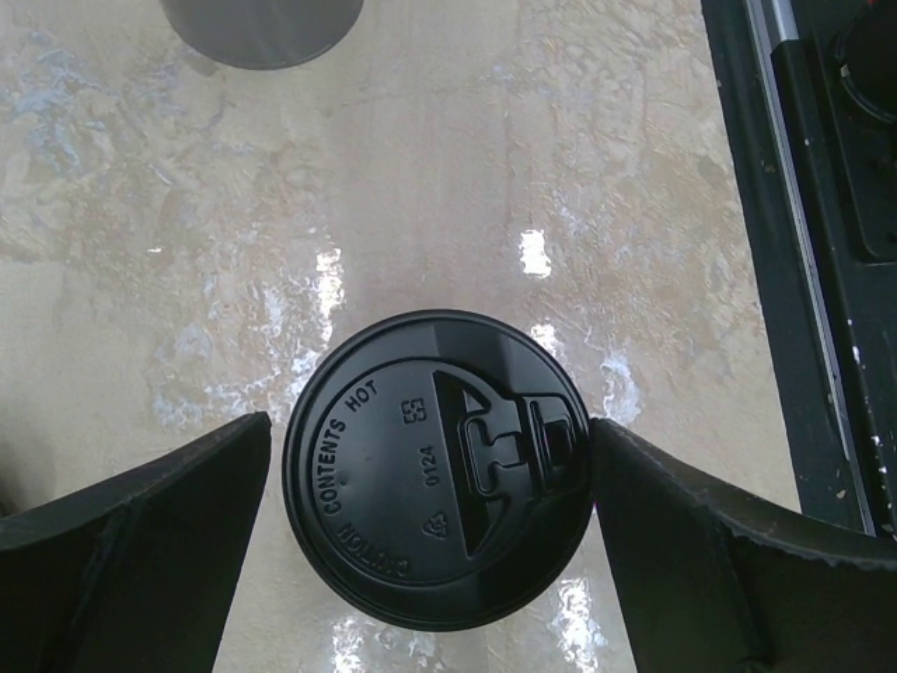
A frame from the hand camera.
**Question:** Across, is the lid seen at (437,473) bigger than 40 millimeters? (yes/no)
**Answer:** Yes

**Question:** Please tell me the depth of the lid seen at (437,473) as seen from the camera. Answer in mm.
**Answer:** Roughly 144 millimeters

